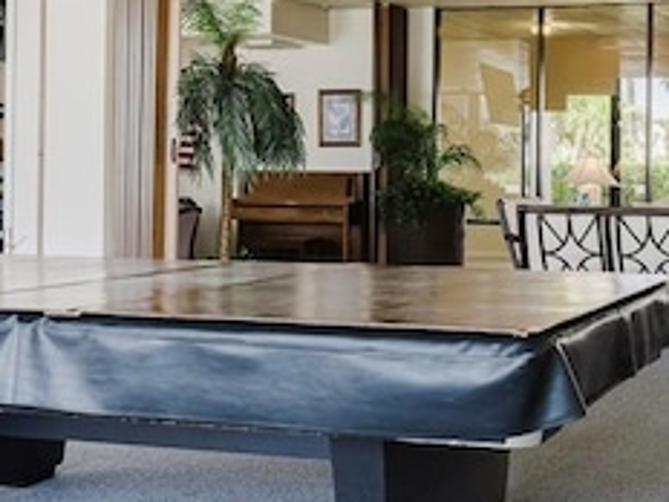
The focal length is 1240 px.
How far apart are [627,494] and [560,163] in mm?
8754

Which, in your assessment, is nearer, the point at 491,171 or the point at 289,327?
the point at 289,327

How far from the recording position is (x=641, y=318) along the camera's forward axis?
3663mm

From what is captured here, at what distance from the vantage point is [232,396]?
324 centimetres

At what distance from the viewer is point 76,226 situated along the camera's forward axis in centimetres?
762

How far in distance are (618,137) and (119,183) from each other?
6646 mm

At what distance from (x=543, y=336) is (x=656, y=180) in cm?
1006

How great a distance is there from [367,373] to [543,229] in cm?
575

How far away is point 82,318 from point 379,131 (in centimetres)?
951

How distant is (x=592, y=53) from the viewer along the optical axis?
12.9m

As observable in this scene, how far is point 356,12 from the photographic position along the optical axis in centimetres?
1313

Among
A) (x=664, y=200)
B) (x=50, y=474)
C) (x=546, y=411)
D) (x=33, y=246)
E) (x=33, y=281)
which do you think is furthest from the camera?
(x=664, y=200)

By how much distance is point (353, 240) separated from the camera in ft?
42.5

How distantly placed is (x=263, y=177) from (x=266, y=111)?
3738 millimetres

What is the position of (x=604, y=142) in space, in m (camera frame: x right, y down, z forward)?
(2.81, -1.13, 12.78)

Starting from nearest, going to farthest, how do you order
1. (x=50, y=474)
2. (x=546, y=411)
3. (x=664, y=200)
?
(x=546, y=411)
(x=50, y=474)
(x=664, y=200)

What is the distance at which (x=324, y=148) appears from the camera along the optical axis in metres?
13.4

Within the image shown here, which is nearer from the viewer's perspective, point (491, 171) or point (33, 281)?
point (33, 281)

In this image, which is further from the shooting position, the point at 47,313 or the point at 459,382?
the point at 47,313

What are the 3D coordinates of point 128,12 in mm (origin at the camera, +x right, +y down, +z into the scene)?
(-1193, -1410, 7587)

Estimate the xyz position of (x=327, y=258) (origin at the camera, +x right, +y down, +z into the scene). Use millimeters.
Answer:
(-52, 67, 12925)

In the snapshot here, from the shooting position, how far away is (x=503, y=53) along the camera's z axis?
43.5 feet

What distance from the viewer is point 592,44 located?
1284 cm
